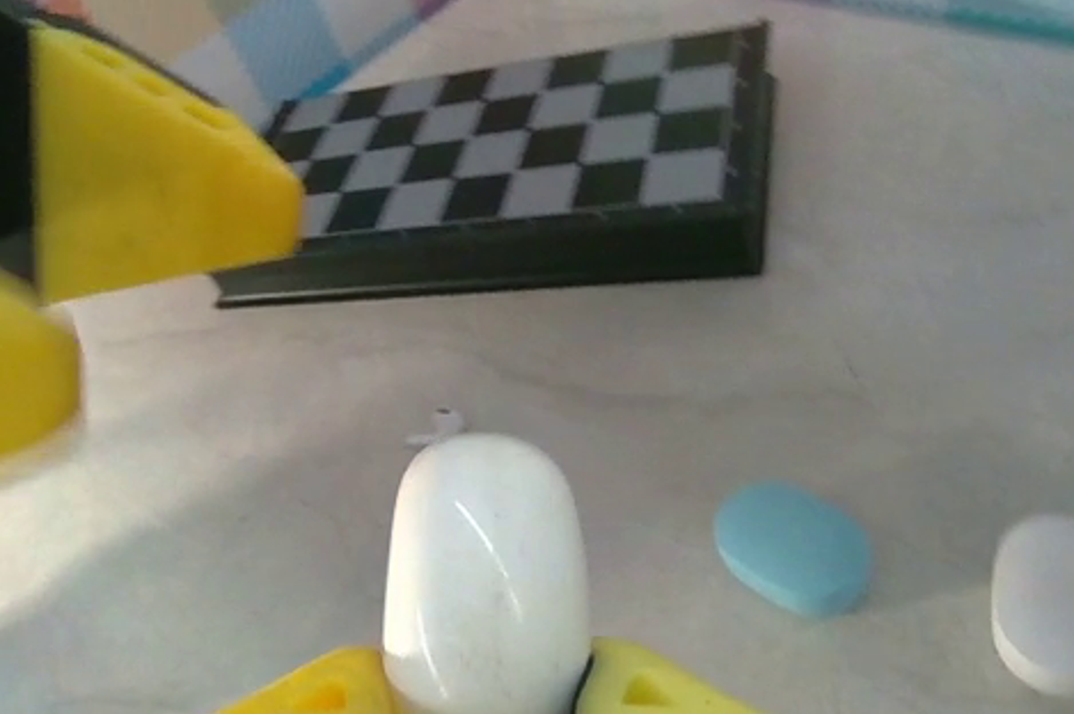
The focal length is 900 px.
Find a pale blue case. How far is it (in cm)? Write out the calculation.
Location: (793, 548)
Endpoints: (717, 511), (869, 587)
Apparent size = √((869 − 717)² + (587 − 511)²) = 170 px
Real size ≈ 6.1 cm
Depth = focal length × real size / apparent size = 900 × 6.1 / 170 = 32.3 cm
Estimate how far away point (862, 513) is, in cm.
36.7
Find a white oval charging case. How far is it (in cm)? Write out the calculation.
Location: (482, 603)
Endpoints: (383, 664), (585, 664)
Apparent size = 585 − 383 = 202 px
Real size ≈ 1.9 cm
Depth = focal length × real size / apparent size = 900 × 1.9 / 202 = 8.5 cm
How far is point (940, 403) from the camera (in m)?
0.387
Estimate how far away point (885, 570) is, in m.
0.348
